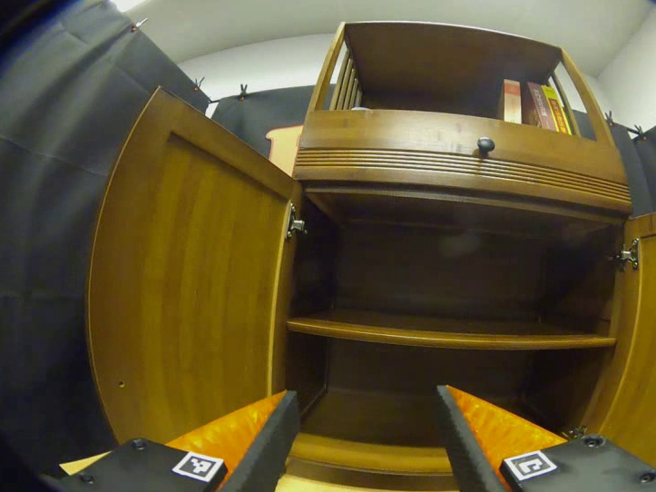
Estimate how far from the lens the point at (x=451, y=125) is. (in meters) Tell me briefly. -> Somewhere near 0.363 meters.
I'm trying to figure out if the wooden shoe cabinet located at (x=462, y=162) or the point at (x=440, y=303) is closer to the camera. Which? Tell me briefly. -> The wooden shoe cabinet located at (x=462, y=162) is closest.
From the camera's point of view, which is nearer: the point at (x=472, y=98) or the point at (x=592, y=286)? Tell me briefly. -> The point at (x=592, y=286).
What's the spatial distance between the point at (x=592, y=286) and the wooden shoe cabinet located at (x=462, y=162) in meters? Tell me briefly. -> They're about 0.359 meters apart.
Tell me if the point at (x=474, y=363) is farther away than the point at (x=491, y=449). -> Yes
